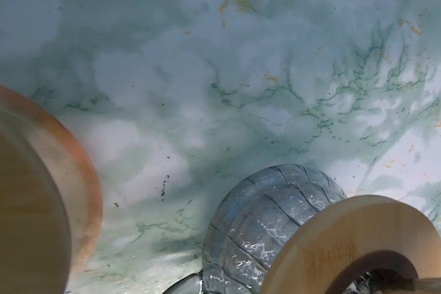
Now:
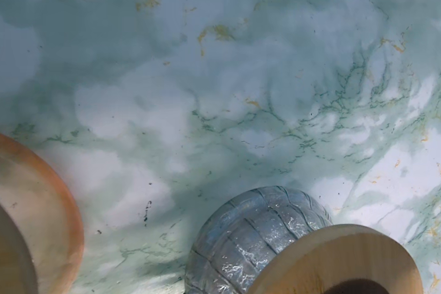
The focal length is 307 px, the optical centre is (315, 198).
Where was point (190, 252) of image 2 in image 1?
[208, 229]
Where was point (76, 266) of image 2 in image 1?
[93, 239]
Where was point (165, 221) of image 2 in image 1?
[182, 196]
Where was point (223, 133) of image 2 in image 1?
[241, 109]
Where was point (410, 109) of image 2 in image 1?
[425, 93]
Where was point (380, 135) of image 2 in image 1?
[396, 119]
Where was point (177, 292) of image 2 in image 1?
[193, 270]
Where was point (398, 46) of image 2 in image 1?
[416, 28]
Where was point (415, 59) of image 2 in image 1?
[432, 43]
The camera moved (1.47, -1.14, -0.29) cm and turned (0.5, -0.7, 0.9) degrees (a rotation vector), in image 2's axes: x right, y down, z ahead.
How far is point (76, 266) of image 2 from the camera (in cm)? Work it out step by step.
Same point in image 1: (93, 239)
Lens distortion: small
Without the rotation = (93, 239) rotated by (-0.5, 0.7, -0.9) degrees = (99, 245)
Parallax in x = 99 - 76 = 23 px
Pixels from centre = 99 - 315 = -216 px
Depth = (focal length * move right - pixels from centre * move ahead) / parallax = (307 * 1.47 - (-216) * (-0.29)) / 23 = (451.29 - 62.64) / 23 = 388.65 / 23 = 16.9 cm
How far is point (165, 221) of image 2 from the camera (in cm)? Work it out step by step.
Same point in image 1: (182, 196)
Lens distortion: small
Without the rotation = (182, 196) rotated by (-0.5, 0.7, -0.9) degrees = (186, 201)
Parallax in x = 186 - 165 = 21 px
Pixels from centre = 186 - 315 = -129 px
Depth = (focal length * move right - pixels from centre * move ahead) / parallax = (307 * 1.47 - (-129) * (-0.29)) / 21 = (451.29 - 37.41) / 21 = 413.88 / 21 = 19.7 cm
